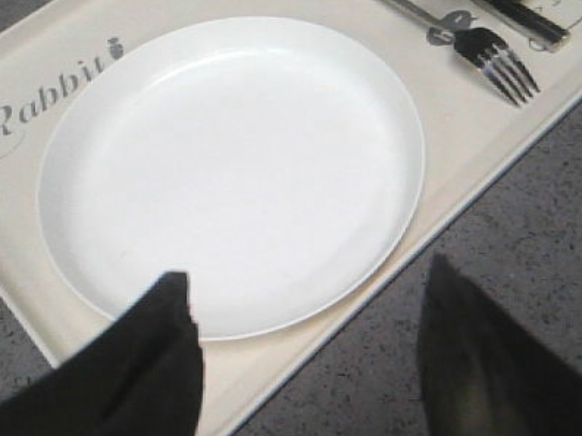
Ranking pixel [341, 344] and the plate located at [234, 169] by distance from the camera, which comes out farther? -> the plate located at [234, 169]
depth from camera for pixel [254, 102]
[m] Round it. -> ~0.38 m
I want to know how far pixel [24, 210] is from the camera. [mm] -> ~366 mm
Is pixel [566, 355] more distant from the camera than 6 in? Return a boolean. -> true
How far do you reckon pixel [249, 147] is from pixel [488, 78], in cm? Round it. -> ~13 cm
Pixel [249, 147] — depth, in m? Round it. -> ~0.37 m
